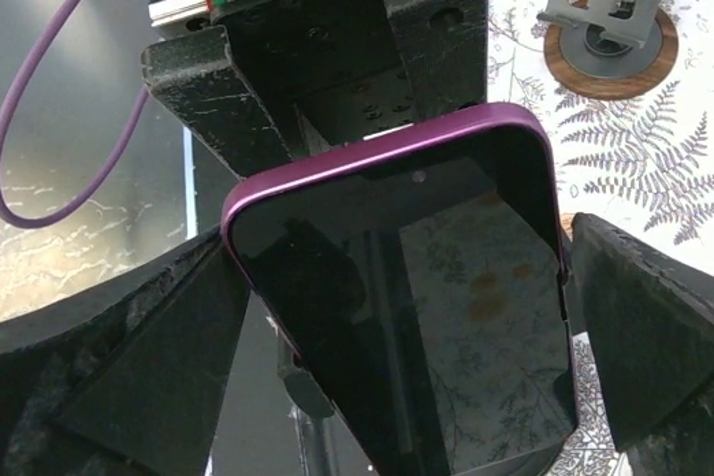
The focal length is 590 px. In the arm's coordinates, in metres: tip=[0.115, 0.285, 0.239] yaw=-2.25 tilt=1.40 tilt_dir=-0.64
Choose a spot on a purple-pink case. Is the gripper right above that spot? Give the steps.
Purple-pink case: at (487, 116)
Going straight down, the gripper lands at: (411, 227)
Offset right in the picture ≈ 0.026 m
Offset up in the picture ≈ 0.007 m
Picture right, in the arm's axes = (cos(yaw), sin(yaw)) = (cos(-2.25), sin(-2.25)) = (-0.628, -0.778)
Picture up, in the arm's axes = (-sin(yaw), cos(yaw)) = (0.778, -0.628)
Move = offset right * picture right + offset up * picture up = 0.026 * (-0.628, -0.778) + 0.007 * (0.778, -0.628) = (-0.011, -0.025) m
New position = tip + move = (0.115, 0.285) + (-0.011, -0.025) = (0.104, 0.260) m
Length of the move = sqrt((-0.011)^2 + (-0.025)^2) = 0.027 m
Lined up (within 0.02 m)? 0.027 >= 0.02, so no
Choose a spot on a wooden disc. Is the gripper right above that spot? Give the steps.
Wooden disc: at (599, 89)
Going straight down, the gripper lands at: (411, 227)
Offset right in the picture ≈ 0.078 m
Offset up in the picture ≈ 0.187 m
Picture right, in the arm's axes = (cos(yaw), sin(yaw)) = (cos(-2.25), sin(-2.25)) = (-0.628, -0.778)
Picture up, in the arm's axes = (-sin(yaw), cos(yaw)) = (0.778, -0.628)
Move = offset right * picture right + offset up * picture up = 0.078 * (-0.628, -0.778) + 0.187 * (0.778, -0.628) = (0.097, -0.178) m
New position = tip + move = (0.115, 0.285) + (0.097, -0.178) = (0.212, 0.107) m
Length of the move = sqrt(0.097^2 + (-0.178)^2) = 0.203 m
Lined up (within 0.02 m)? 0.203 >= 0.02, so no
